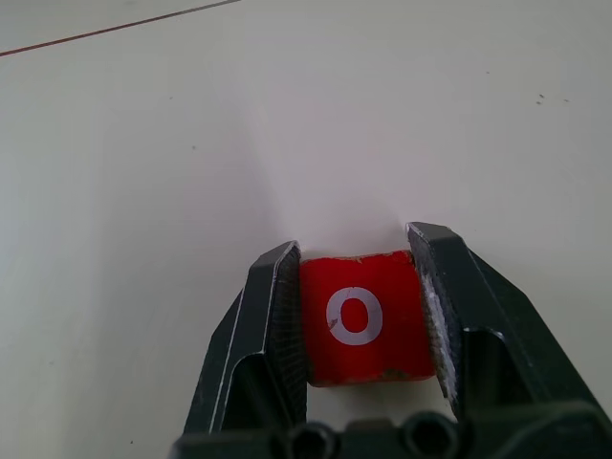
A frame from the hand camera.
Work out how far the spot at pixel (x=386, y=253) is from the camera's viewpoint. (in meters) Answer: The camera sees the spot at pixel (x=386, y=253) at a depth of 0.100 m.
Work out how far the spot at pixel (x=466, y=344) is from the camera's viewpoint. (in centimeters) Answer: The spot at pixel (x=466, y=344) is at a depth of 6.4 cm.
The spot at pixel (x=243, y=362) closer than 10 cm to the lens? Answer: Yes.
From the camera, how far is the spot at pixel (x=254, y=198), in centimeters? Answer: The camera is separated from the spot at pixel (x=254, y=198) by 12.2 cm.
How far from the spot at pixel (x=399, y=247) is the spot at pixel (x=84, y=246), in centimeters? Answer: A straight line from the spot at pixel (x=84, y=246) to the spot at pixel (x=399, y=247) would be 9.9 cm long.
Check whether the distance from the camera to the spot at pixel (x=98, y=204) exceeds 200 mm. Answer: No.
